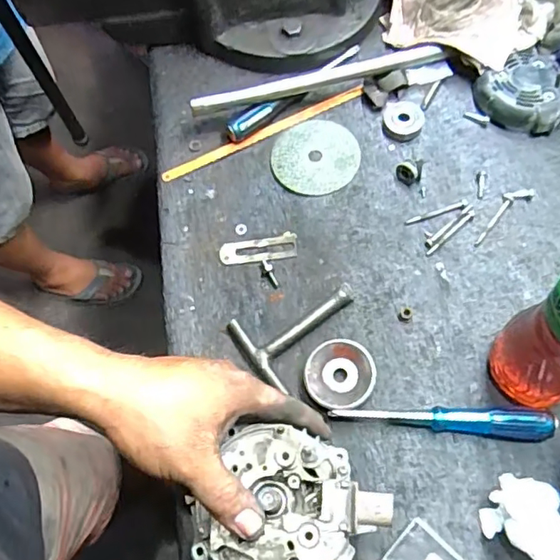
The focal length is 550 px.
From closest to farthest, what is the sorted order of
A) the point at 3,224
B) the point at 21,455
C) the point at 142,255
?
the point at 21,455 < the point at 3,224 < the point at 142,255

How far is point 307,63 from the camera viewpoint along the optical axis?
0.677 m

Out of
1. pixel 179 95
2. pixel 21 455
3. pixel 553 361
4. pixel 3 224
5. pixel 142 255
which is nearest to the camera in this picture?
pixel 553 361

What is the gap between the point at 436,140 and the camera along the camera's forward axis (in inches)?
25.27

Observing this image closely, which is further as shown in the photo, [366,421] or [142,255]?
[142,255]

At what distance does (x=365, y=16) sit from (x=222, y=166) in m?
0.254

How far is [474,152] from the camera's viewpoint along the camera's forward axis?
63.3 cm

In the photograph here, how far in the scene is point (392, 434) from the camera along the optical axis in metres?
0.515

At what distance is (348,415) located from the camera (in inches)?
20.04

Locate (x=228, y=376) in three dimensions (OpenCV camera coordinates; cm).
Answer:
(-3.6, 6.7, 38.6)

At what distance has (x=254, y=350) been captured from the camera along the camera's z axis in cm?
55.5

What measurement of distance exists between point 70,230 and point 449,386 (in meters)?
1.320

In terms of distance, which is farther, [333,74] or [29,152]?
[29,152]

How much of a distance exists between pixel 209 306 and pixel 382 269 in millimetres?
187

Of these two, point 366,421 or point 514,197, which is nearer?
point 366,421

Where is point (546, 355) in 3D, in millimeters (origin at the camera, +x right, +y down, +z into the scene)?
(211, 60, 437)

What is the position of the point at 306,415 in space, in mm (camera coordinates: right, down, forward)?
(19, 101, 412)

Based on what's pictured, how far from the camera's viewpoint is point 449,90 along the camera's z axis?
0.665m

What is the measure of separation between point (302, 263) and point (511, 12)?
39.8 centimetres

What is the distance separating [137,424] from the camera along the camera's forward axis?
348 millimetres

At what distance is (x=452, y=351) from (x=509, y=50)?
0.370 meters

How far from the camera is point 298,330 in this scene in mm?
553

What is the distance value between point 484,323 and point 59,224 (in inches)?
52.81
